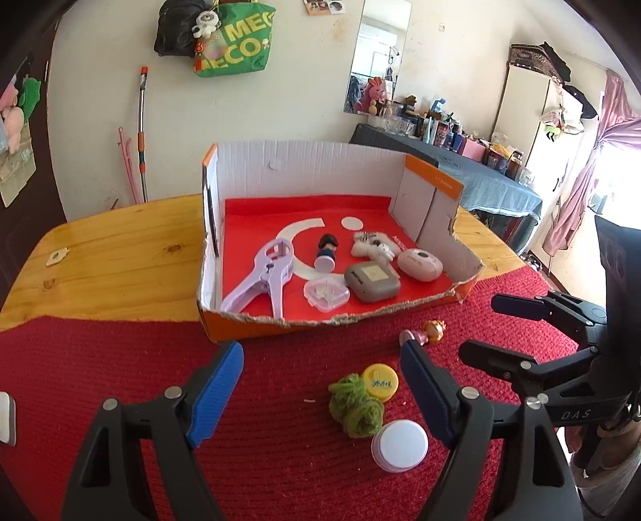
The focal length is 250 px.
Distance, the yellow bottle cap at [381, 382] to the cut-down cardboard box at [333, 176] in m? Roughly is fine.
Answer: 0.28
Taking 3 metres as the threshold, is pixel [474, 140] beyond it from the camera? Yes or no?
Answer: no
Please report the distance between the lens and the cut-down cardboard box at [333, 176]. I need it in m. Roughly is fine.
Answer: 0.33
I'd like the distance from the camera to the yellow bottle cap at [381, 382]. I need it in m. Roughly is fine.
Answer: 0.16
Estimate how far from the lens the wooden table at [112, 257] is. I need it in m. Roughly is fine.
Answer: 0.24
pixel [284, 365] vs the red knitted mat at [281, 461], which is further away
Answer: pixel [284, 365]
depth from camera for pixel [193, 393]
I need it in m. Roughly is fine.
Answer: 0.07
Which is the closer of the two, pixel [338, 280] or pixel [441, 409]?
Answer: pixel [441, 409]
